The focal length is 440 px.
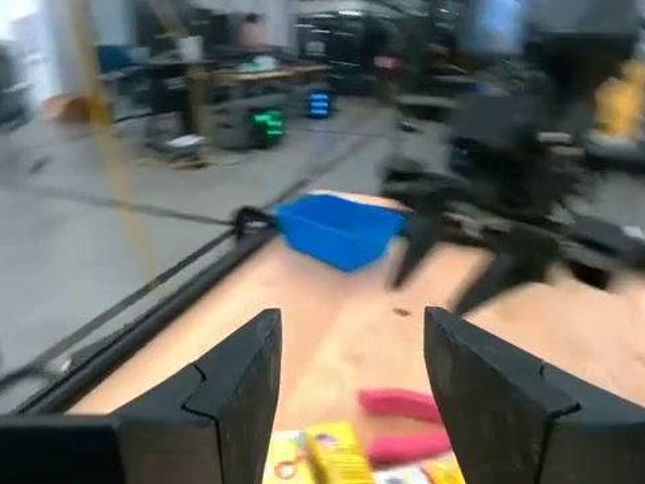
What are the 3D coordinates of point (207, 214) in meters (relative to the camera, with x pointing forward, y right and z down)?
(3.077, -0.819, -0.195)

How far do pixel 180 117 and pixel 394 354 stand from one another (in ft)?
15.205

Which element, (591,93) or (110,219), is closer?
(591,93)

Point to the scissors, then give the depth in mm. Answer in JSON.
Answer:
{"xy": [401, 404], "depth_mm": 341}

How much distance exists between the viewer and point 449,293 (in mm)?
527

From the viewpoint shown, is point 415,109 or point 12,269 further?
point 12,269

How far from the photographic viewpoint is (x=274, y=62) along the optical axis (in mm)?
4990

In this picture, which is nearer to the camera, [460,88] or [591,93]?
[591,93]

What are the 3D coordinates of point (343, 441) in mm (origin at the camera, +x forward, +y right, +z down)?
(296, 14, 136)

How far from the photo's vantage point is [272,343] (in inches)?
3.41

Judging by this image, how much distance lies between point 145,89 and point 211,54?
0.758 m

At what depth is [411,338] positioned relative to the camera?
0.444 meters

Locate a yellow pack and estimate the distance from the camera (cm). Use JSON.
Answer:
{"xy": [333, 455], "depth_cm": 28.6}

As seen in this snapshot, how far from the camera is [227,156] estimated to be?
4552 millimetres

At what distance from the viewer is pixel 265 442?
8.6 centimetres

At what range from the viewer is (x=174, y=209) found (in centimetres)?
313.7

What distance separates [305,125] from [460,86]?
4.369 m

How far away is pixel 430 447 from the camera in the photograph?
0.303 meters

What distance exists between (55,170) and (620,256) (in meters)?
4.622
